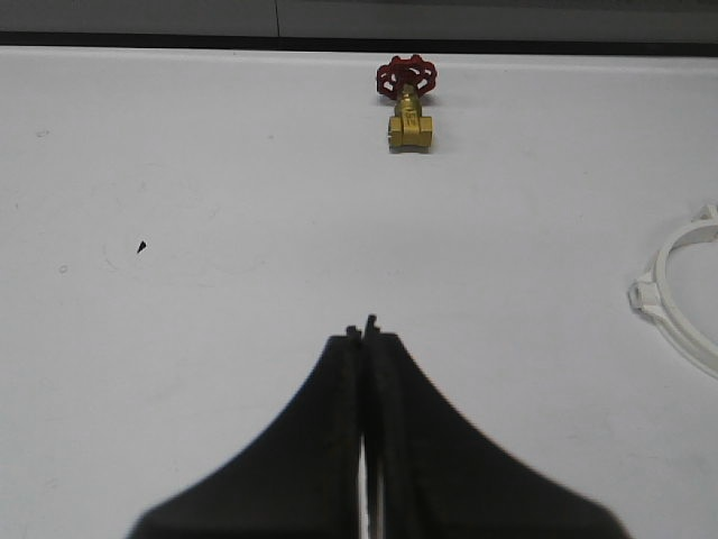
I'd like the distance from the camera to the spot at 76,266. (Unit: cm)
38.5
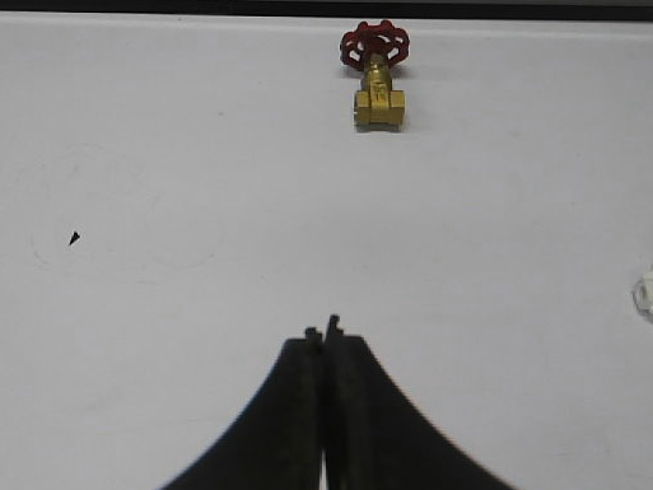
I'd like the distance from the camera to the spot at 360,248. (Unit: cm)
39.5
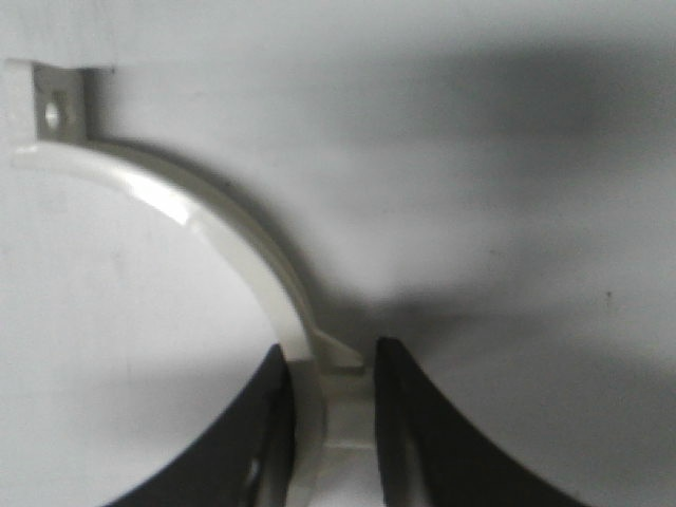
I'd like the distance from the camera to the spot at 158,185. (Unit: cm)
10.1
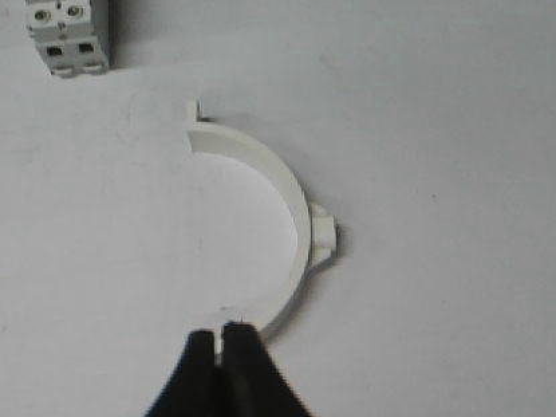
I'd like the distance from the camera to the spot at 149,44. (Unit: cm)
38.7
